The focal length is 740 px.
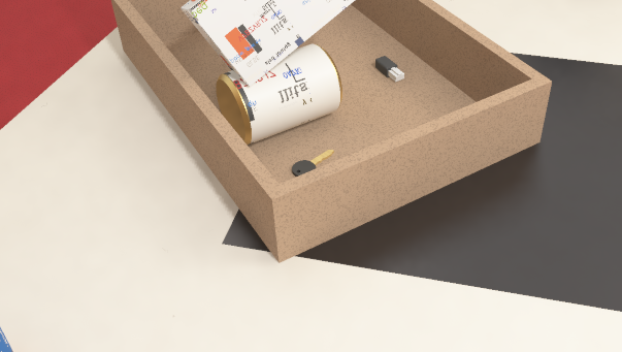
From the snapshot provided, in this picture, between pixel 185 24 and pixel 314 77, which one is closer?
pixel 314 77

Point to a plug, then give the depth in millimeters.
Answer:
(389, 68), 819 millimeters

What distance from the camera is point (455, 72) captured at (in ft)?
2.63

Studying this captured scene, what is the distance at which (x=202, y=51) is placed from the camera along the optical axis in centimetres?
88.5

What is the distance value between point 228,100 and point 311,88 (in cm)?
8.1

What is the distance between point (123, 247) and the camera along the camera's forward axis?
658 millimetres

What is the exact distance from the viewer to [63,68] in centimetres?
249.8

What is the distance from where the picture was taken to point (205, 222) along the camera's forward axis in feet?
2.22

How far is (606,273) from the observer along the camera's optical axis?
0.61 metres

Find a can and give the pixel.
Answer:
(282, 95)

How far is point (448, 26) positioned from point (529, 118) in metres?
0.15

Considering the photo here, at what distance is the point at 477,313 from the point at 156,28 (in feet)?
1.72

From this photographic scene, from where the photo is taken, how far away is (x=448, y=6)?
949 millimetres

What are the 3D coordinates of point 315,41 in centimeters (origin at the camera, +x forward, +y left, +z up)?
(89.1, -0.5, 16.3)

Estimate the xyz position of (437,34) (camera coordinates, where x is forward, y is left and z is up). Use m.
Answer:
(0.804, -0.140, 0.156)

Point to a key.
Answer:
(309,164)

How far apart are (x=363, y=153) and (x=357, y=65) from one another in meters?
0.25

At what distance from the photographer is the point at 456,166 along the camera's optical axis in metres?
0.69
